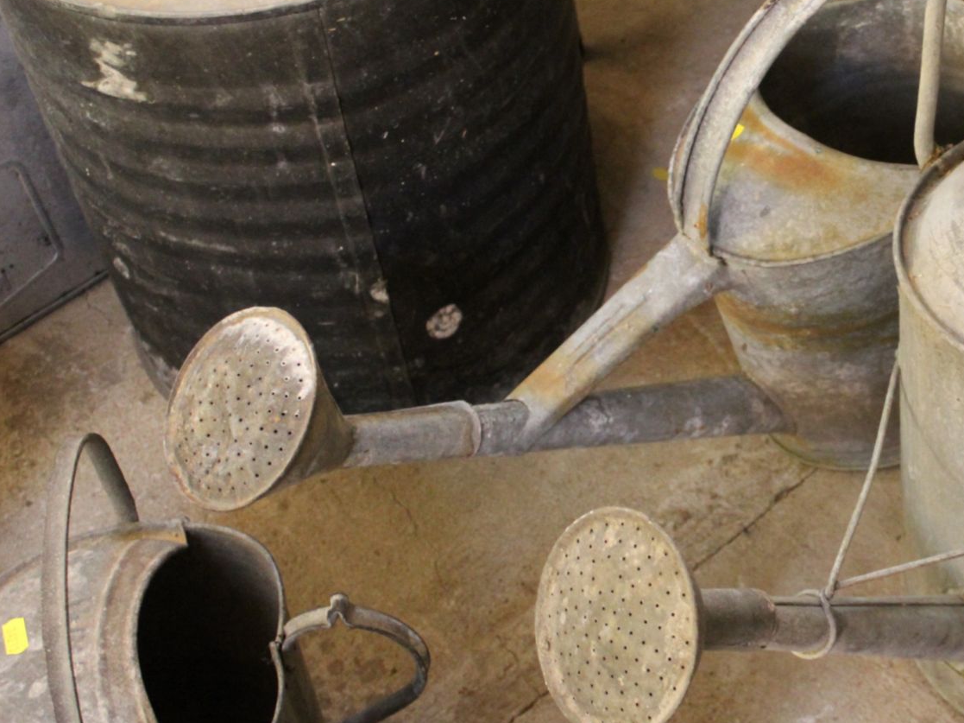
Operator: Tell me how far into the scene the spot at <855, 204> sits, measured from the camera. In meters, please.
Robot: 1.669 m
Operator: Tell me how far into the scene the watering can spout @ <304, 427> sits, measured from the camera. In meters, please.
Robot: 1.438 m
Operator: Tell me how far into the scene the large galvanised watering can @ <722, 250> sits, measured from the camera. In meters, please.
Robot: 1.654 m
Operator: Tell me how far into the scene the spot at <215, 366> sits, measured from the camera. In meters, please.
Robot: 1.499 m
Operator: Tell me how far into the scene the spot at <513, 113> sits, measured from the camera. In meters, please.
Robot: 1.794 m
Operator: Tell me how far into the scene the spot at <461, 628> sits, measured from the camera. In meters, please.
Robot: 1.811 m
